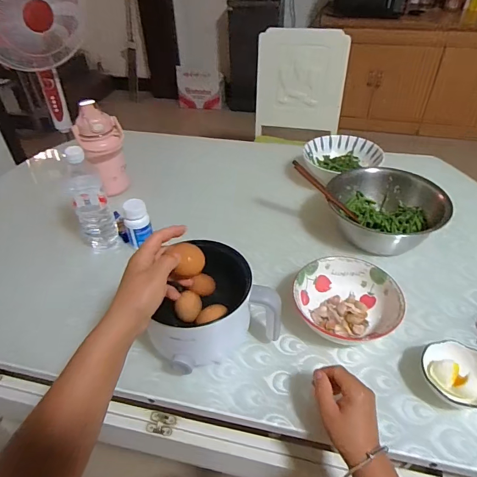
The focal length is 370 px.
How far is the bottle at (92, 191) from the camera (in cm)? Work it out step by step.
Edges: (73, 145), (104, 249)
True size ≈ 22.0 cm
Size in pixels = √((104 − 73)² + (249 − 145)²) = 109 px
Distance = focal length × true size ÷ size in pixels = 370 × 22.0 ÷ 109 = 74.7 cm
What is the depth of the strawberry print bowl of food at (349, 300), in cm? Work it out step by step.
Edges: (294, 300), (405, 300)
True size ≈ 19.0 cm
Size in pixels = 405 − 294 = 111 px
Distance = focal length × true size ÷ size in pixels = 370 × 19.0 ÷ 111 = 63.3 cm
